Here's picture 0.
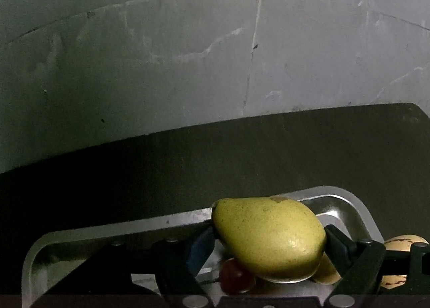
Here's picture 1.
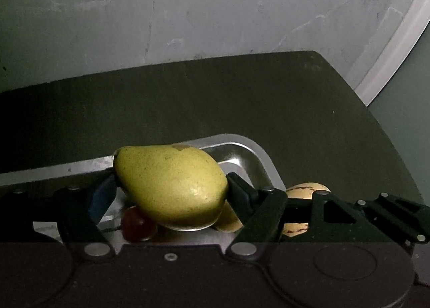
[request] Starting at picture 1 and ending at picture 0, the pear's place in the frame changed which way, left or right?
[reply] right
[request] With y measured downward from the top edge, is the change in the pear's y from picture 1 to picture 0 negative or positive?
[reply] positive
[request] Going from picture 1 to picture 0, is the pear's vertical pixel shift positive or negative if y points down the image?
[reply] positive
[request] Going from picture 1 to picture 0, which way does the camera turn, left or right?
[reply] left
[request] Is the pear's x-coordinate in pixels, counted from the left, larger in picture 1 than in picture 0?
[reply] no
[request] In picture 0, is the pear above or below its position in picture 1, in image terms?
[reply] below
